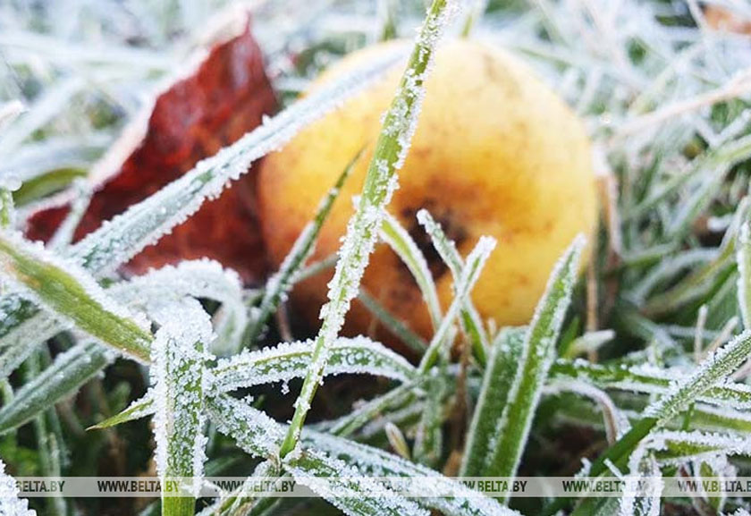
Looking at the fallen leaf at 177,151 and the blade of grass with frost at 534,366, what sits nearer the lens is the blade of grass with frost.
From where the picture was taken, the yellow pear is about 23.3 centimetres away.
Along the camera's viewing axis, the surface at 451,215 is 23.5 centimetres out.
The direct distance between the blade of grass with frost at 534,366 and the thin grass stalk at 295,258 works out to 4.5 centimetres.
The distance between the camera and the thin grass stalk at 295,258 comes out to 21.7 centimetres.
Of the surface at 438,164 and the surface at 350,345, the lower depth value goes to the surface at 350,345.
